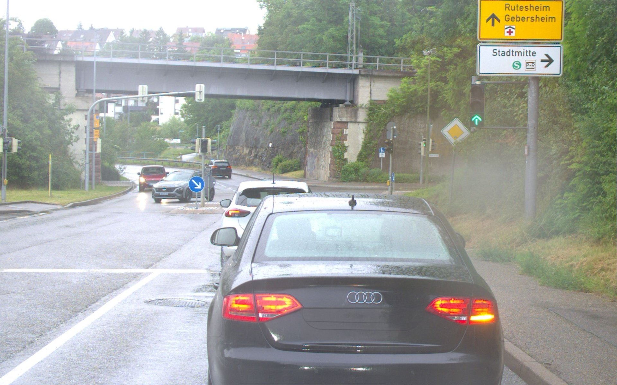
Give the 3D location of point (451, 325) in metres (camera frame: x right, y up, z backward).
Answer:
(0.77, -0.72, -5.85)

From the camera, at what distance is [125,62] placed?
77.1 meters

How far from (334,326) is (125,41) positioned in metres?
72.0

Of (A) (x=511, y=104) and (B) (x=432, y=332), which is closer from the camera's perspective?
(B) (x=432, y=332)

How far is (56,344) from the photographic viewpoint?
31.8ft

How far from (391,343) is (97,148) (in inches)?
2390

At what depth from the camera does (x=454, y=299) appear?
5.76 m

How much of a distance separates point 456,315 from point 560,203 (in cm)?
1586

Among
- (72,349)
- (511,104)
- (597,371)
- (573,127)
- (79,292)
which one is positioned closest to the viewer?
(597,371)

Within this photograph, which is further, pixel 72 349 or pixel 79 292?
pixel 79 292

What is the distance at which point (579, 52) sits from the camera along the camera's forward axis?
2403 cm

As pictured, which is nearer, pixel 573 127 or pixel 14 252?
pixel 14 252

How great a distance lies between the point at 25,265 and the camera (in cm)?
1817

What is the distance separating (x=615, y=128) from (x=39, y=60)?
5461 cm

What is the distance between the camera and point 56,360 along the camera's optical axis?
889 cm

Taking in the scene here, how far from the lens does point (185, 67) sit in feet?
256

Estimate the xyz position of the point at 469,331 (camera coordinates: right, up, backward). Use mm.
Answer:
(867, -754, -5838)

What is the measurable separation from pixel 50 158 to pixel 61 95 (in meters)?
5.30

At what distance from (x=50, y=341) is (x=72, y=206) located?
36982 millimetres

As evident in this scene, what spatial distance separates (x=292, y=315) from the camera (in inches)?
234

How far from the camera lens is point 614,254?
16.6 m

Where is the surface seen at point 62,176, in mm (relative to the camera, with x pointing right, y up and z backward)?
(-14393, 710, -64866)

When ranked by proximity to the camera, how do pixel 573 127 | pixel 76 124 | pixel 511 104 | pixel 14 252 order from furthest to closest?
pixel 76 124 > pixel 511 104 > pixel 573 127 > pixel 14 252
